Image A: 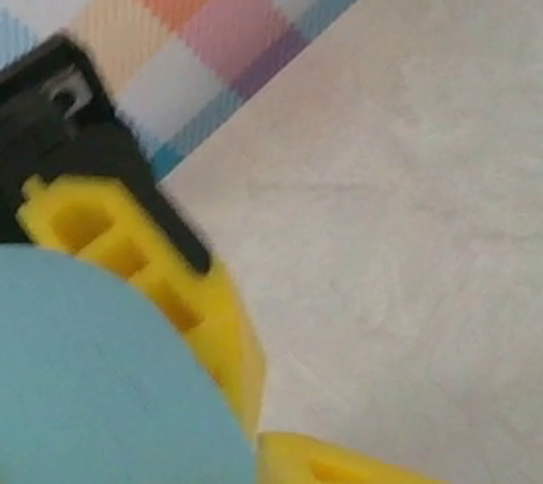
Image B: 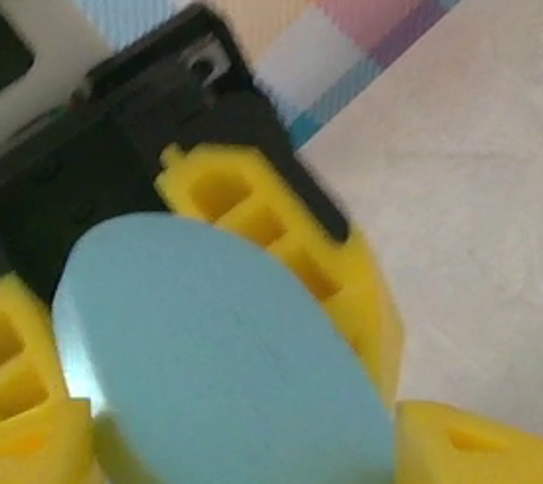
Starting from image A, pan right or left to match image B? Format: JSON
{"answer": "left"}

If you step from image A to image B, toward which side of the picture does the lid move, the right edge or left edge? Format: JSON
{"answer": "right edge"}

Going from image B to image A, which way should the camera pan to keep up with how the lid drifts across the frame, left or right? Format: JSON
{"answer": "left"}

